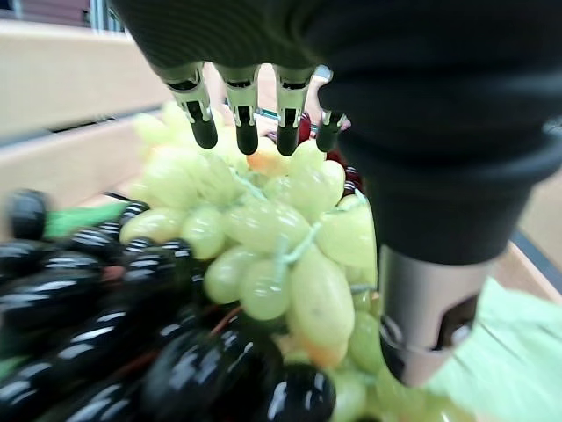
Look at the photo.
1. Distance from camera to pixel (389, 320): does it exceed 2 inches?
yes
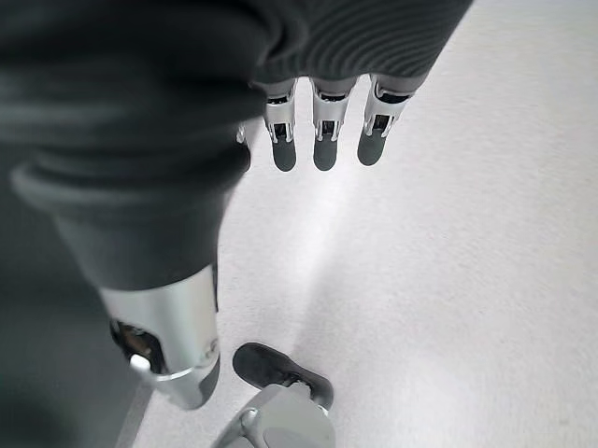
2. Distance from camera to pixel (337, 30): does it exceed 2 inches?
yes
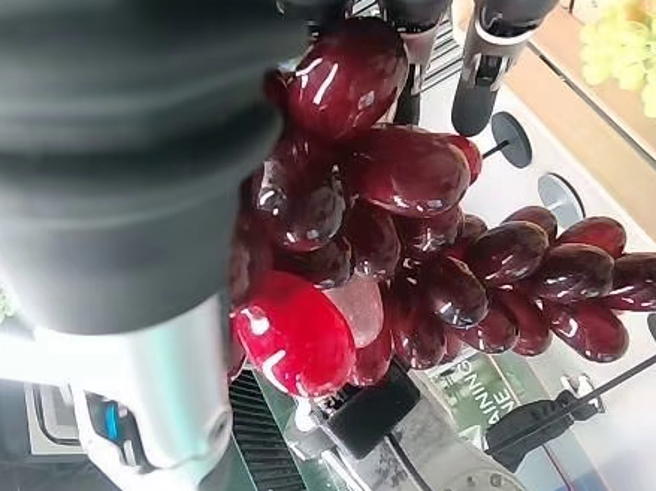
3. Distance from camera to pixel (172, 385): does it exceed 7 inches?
no
